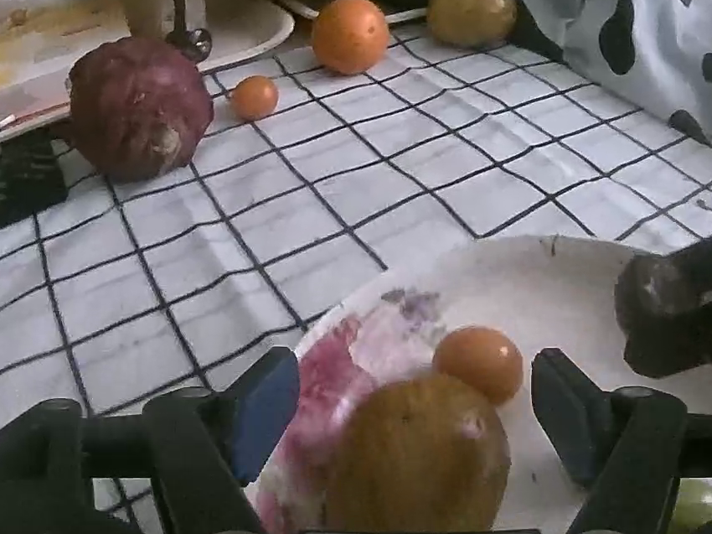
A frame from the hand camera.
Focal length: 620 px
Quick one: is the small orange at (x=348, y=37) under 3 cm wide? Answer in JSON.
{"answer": false}
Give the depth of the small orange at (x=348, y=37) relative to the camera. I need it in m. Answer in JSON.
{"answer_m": 0.387}
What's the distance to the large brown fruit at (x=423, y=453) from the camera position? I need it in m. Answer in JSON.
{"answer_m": 0.158}
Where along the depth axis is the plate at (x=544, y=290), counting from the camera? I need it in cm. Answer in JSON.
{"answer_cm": 23.9}
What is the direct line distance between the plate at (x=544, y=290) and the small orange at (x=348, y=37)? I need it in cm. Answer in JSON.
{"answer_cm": 22.6}
